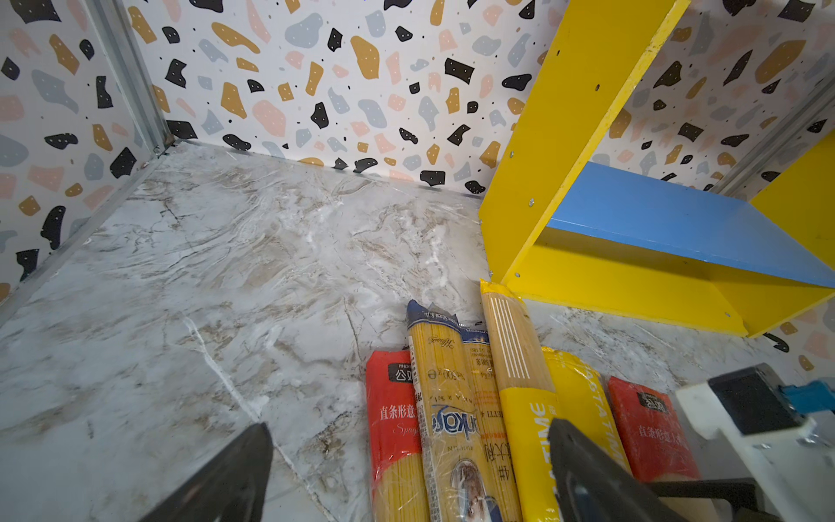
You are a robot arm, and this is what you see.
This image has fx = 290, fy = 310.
[request] The gripper should point straight at the red pack at (659, 455). How far must it move in each in-plane direction? Reply in plain English.
[reply] About 10.9 in right and 8.8 in down.
[request] How far must the end effector move forward until its tips are level with the red pack at (659, 455)? Reply in plain English.
[reply] Close to 5.6 in.
